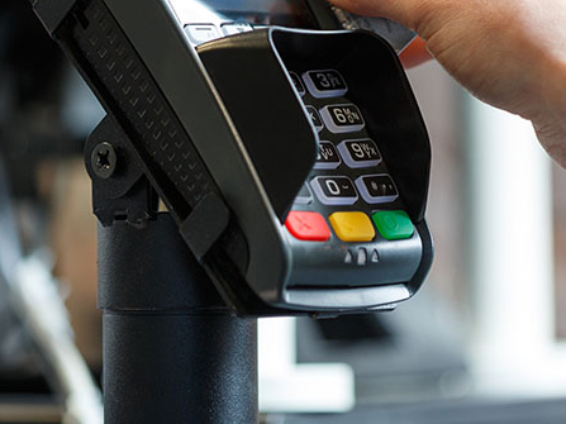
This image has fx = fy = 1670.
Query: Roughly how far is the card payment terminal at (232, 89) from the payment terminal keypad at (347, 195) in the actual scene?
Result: 5.5 cm
